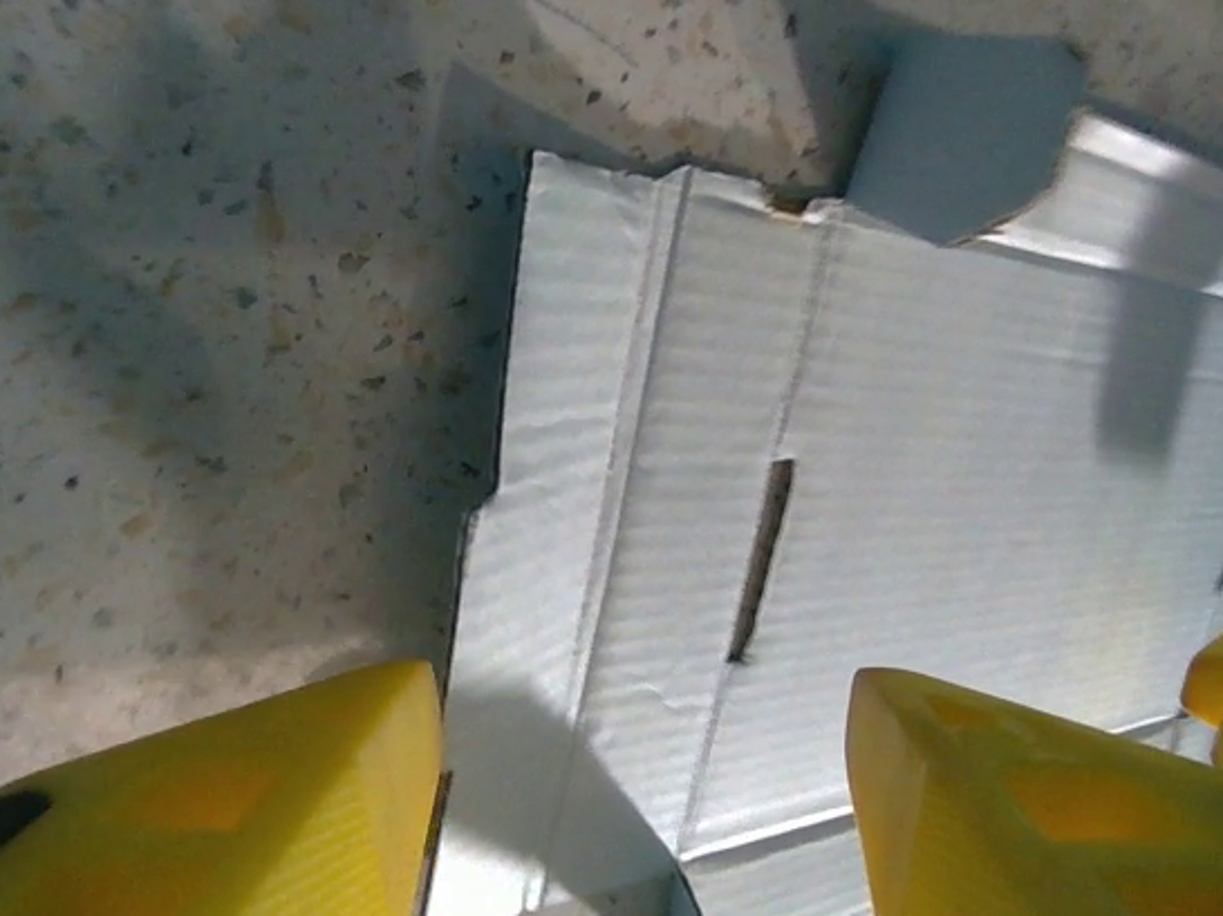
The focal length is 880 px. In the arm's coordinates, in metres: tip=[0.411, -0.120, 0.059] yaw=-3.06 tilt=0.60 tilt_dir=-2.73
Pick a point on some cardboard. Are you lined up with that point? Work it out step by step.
Cardboard: at (1029, 417)
Where the gripper would land if lowered straight down: (510, 583)
Error right in the picture ~ 0.130 m
Error up in the picture ~ -0.002 m
Picture right, in the arm's axes = (cos(yaw), sin(yaw)) = (cos(-3.06), sin(-3.06)) = (-0.997, -0.082)
Picture up, in the arm's axes = (-sin(yaw), cos(yaw)) = (0.082, -0.997)
Move = error right * picture right + error up * picture up = 0.130 * (-0.997, -0.082) + (-0.002) * (0.082, -0.997) = (-0.130, -0.009) m
New position = tip + move = (0.411, -0.120) + (-0.130, -0.009) = (0.281, -0.129) m
Distance to move = sqrt((-0.130)**2 + (-0.009)**2) = 0.130 m
Lined up (within 0.02 m)? 0.130 >= 0.02, so no
